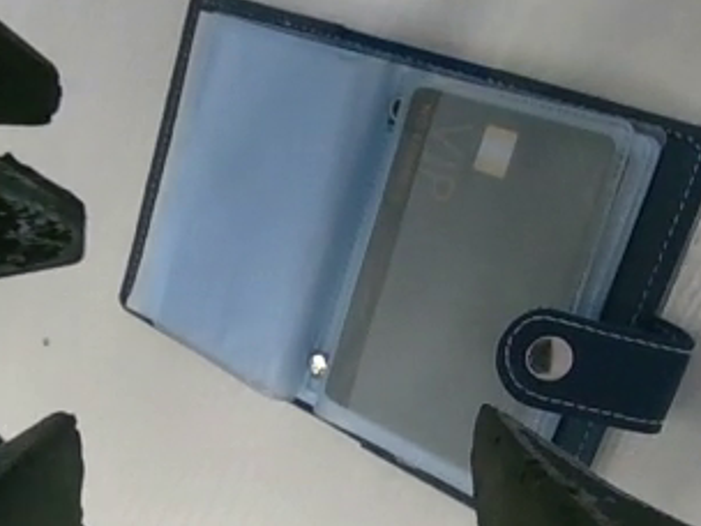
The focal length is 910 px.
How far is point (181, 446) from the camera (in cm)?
29.0
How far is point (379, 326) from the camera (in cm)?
23.6
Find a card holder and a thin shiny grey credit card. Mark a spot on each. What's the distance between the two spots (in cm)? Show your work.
Card holder: pixel (406, 236), depth ≈ 23.1 cm
Thin shiny grey credit card: pixel (499, 194), depth ≈ 21.7 cm
Difference across the image ≈ 2.2 cm
Depth difference = 23.1 − 21.7 = 1.4 cm
Total distance = √(difference across the image² + depth difference²) = √(2.2² + 1.4²) = 2.6 cm
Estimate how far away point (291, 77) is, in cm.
25.0
